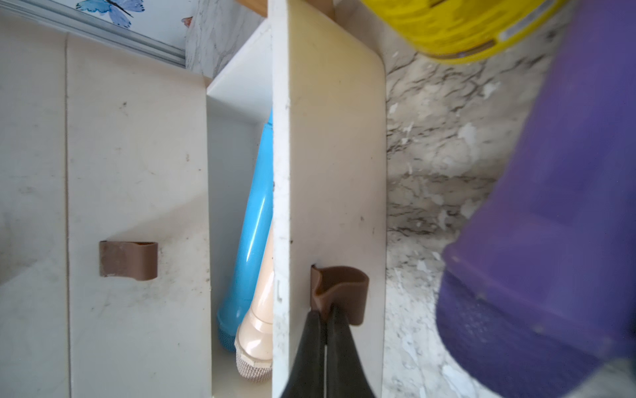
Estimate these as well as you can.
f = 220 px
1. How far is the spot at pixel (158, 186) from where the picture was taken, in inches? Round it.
6 inches
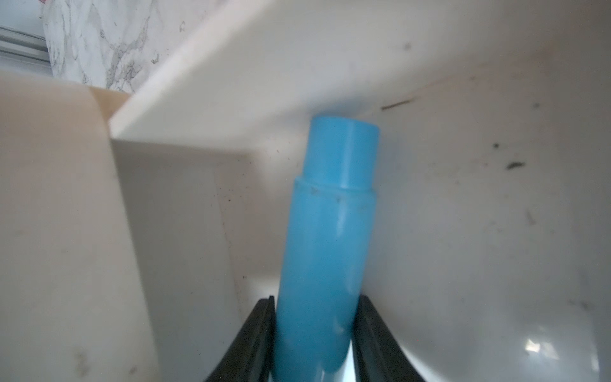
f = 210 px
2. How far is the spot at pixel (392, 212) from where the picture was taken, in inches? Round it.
4 inches
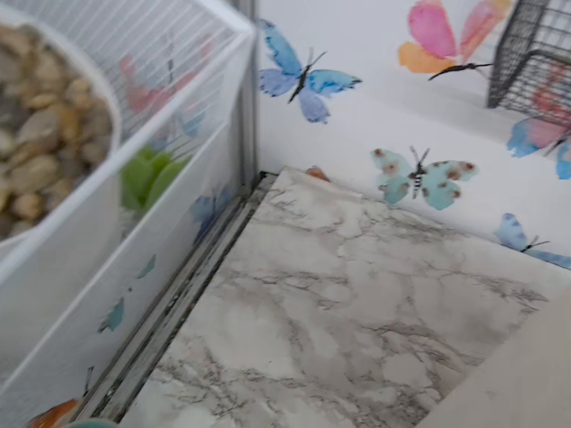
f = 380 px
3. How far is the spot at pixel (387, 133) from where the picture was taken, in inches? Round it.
21 inches
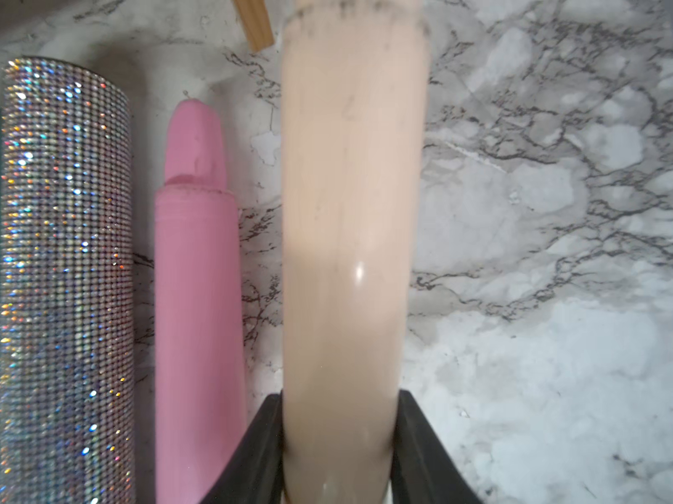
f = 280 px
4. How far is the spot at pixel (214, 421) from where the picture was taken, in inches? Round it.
4 inches
